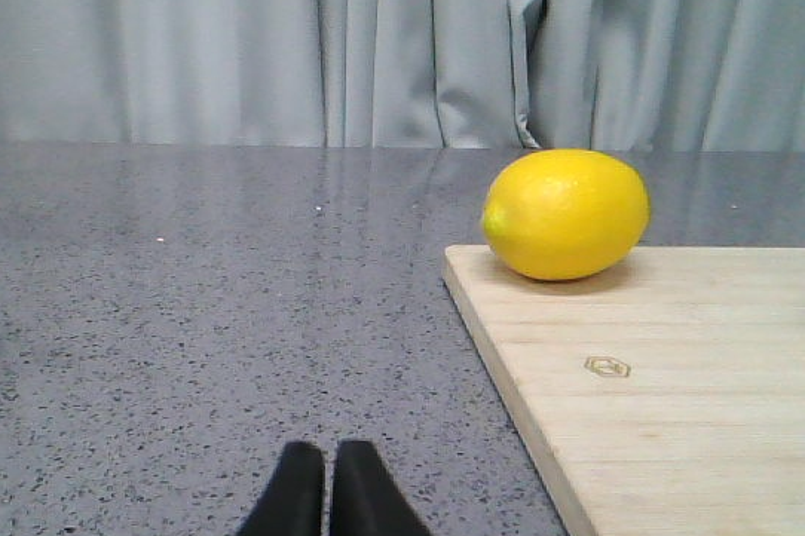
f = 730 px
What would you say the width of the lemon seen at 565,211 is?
~3.1 inches
